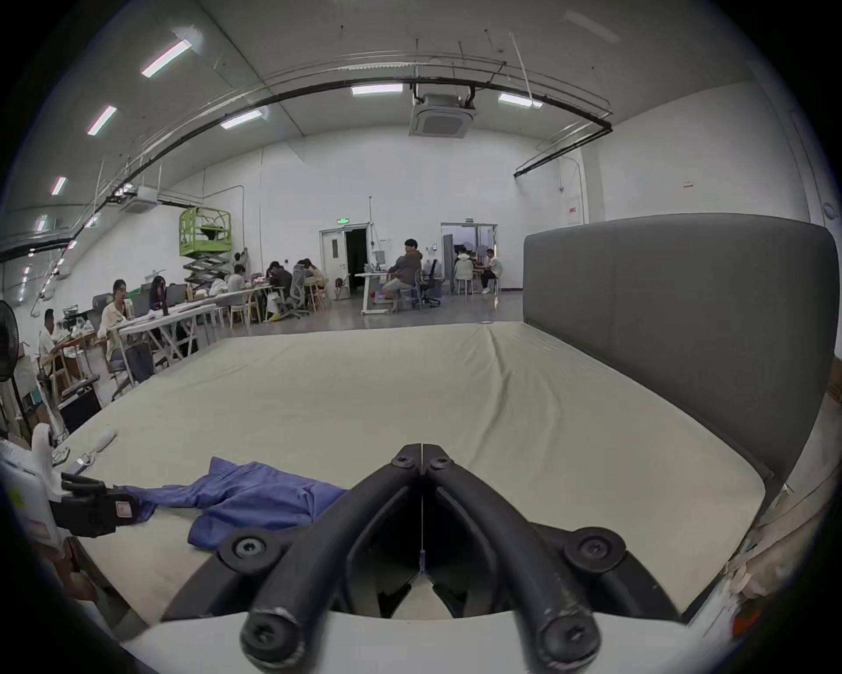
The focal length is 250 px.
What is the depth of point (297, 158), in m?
5.609
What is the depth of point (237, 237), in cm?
600.2
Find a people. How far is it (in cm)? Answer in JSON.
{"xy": [404, 270], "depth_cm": 425.3}
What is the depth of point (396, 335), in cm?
124.4
